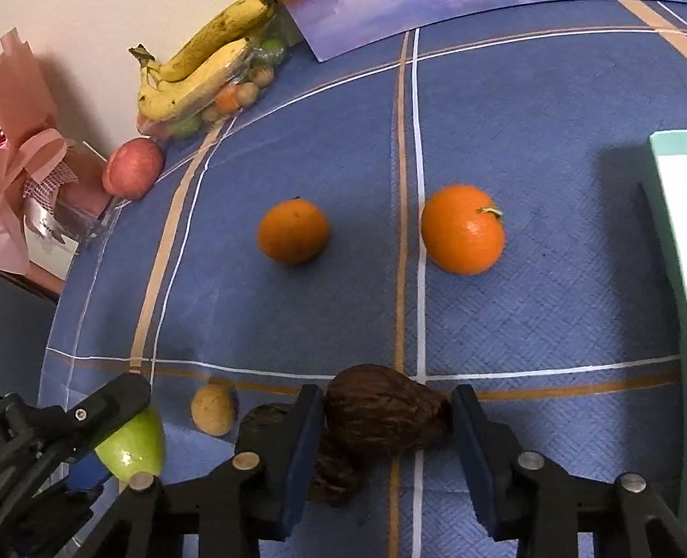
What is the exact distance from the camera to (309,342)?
6.61 inches

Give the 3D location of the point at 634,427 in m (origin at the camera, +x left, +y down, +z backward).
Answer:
(-0.099, 0.050, -0.083)

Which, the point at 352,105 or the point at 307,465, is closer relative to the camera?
the point at 307,465

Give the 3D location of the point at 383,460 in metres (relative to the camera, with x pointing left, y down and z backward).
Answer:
(-0.015, 0.071, -0.126)

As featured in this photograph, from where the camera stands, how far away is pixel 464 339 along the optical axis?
13.1cm

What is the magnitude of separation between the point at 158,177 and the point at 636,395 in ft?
1.588

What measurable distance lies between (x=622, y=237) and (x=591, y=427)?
3.02 inches

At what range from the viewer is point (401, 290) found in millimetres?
154

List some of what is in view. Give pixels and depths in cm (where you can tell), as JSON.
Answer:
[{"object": "clear plastic punnet", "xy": [246, 84]}, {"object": "dark brown wrinkled fruit", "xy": [386, 415], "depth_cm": 11.1}, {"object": "red apple", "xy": [133, 168], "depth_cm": 36.1}, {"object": "small tan walnut", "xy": [214, 409], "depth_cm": 16.2}]

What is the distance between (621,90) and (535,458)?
0.195 meters

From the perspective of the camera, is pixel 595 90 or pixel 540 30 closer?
pixel 595 90

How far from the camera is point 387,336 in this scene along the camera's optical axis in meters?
0.149

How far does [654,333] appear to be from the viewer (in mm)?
92

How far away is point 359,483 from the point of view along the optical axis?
0.403ft

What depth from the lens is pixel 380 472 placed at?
12.5cm

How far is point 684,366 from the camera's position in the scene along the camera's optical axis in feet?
0.241

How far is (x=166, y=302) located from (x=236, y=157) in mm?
135

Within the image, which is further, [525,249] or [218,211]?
[218,211]
